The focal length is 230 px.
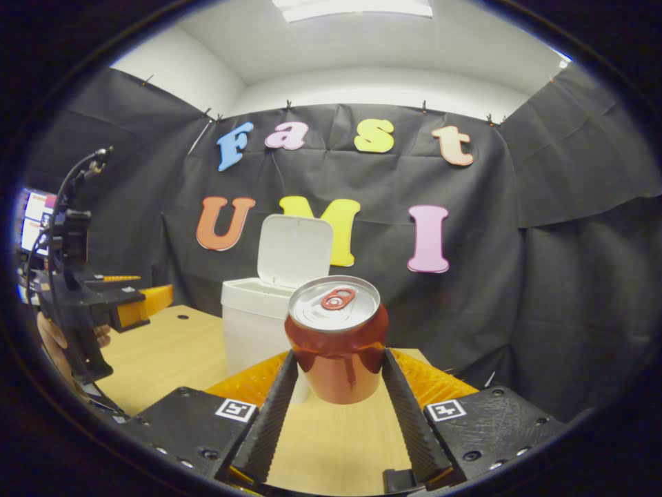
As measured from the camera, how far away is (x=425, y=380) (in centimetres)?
8.4

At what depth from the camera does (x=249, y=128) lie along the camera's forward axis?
1078mm

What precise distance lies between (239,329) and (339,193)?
2.423 ft

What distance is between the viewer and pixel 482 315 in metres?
0.698

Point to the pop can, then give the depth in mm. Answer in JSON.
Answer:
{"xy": [336, 338], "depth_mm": 95}

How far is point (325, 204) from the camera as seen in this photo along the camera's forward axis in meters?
0.924

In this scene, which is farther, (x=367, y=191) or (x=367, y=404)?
(x=367, y=191)

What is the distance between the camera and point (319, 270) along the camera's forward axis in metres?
0.559

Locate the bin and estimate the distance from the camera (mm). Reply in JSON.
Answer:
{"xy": [254, 324], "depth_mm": 374}

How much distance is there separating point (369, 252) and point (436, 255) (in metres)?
0.264

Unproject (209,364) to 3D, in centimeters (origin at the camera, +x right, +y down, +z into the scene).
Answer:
(-35.8, 37.1, 48.1)

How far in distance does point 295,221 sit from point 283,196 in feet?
1.498

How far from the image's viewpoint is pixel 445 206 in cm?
79.2

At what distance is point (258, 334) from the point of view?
0.373 m

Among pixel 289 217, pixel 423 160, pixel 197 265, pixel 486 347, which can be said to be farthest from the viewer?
pixel 197 265

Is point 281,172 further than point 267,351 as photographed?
Yes

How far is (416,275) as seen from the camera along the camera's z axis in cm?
79.3

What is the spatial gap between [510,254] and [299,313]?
950 mm

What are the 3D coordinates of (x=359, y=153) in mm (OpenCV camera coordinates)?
(127, -504, 941)
